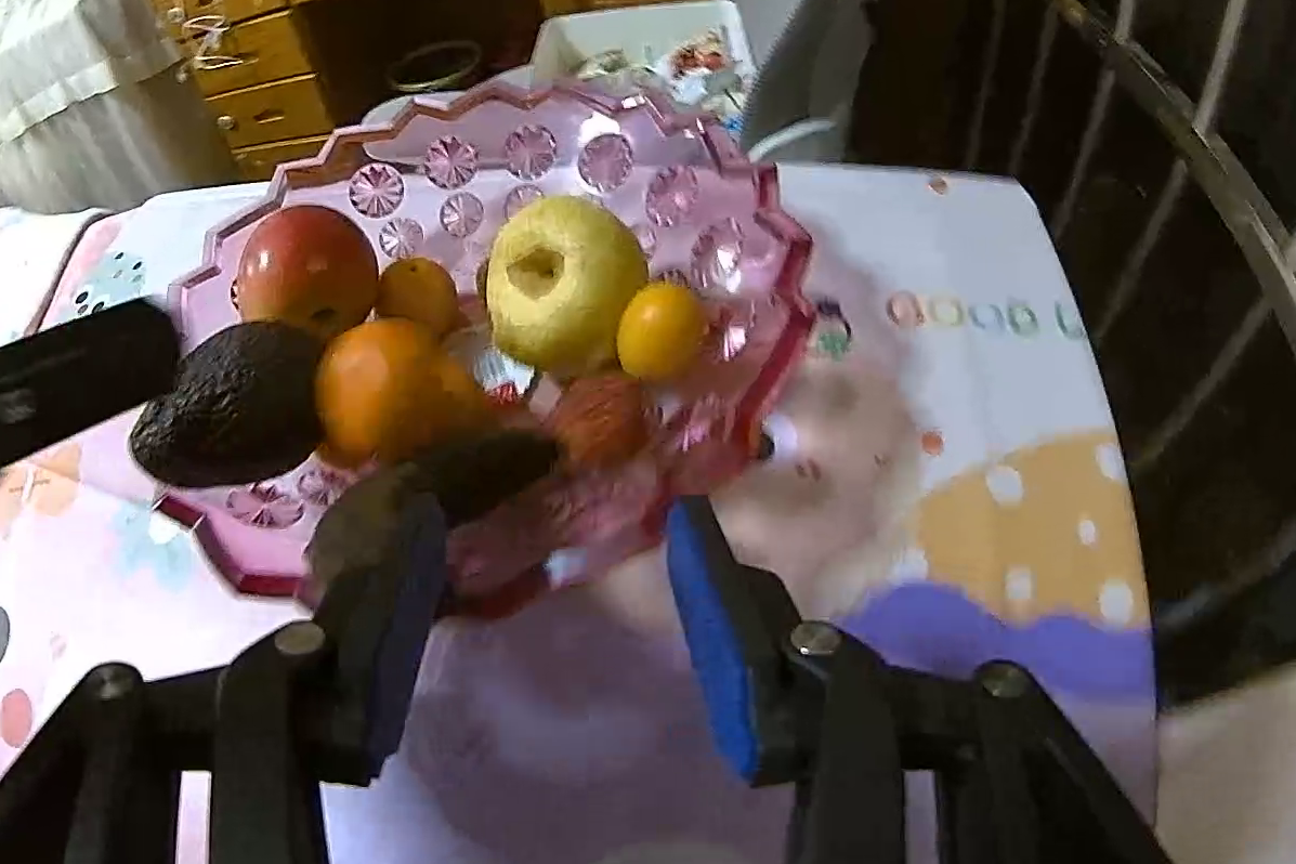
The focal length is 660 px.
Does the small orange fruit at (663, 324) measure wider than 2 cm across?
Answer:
Yes.
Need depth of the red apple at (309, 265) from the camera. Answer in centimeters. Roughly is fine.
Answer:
25 cm.
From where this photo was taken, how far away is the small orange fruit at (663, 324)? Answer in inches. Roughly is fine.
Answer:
9 in.
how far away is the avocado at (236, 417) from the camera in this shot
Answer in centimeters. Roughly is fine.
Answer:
19 cm.
